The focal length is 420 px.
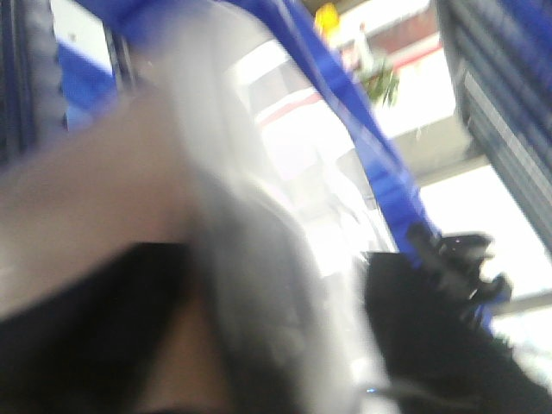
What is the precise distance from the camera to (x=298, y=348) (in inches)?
5.10

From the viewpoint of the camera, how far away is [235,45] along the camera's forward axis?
17.4cm

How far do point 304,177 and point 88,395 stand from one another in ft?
0.38

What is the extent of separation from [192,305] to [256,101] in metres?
0.08

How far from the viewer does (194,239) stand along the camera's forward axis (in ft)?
0.42

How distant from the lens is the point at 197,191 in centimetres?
13.8

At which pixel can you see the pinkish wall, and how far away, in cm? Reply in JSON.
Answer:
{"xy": [87, 198], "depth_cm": 16.8}

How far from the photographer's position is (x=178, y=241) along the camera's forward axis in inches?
4.85

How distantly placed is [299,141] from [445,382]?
0.12 meters

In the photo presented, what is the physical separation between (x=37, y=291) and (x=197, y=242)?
0.07m

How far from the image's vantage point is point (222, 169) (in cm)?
13.5

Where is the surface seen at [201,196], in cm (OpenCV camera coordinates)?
(-2.1, 0.3, 13.6)

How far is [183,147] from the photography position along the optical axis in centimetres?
14.5

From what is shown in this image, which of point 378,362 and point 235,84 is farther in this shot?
point 235,84

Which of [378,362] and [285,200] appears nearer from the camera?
[378,362]

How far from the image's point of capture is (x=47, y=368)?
6.9 centimetres

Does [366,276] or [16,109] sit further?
[16,109]

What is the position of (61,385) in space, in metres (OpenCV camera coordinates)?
(-0.034, 0.033, 0.072)
